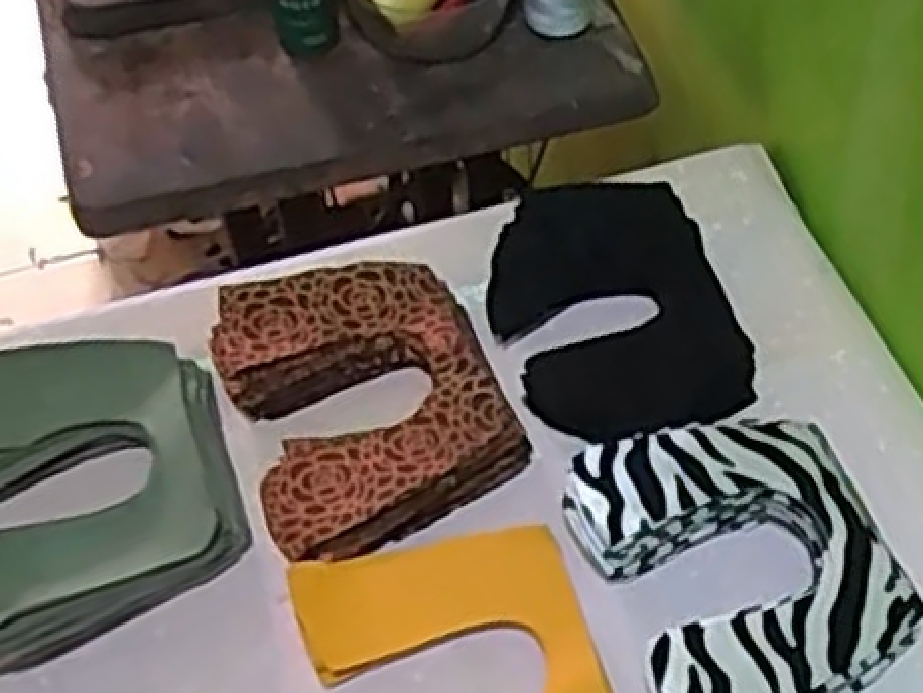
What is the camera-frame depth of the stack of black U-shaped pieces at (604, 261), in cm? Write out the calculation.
Edge pixels: (487, 317), (735, 317)
Real size across the view: about 14.0 cm
Apparent size = 735 - 487 = 248 px
Focal length: about 1270 px
Distance = focal length * real size / apparent size = 1270 * 14.0 / 248 = 71.7 cm
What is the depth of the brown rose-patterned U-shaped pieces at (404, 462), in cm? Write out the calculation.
Edge pixels: (322, 267), (410, 534)
Real size across the view: about 15.0 cm
Apparent size = sqrt((410 - 322)^2 + (534 - 267)^2) = 281 px
Distance = focal length * real size / apparent size = 1270 * 15.0 / 281 = 67.8 cm
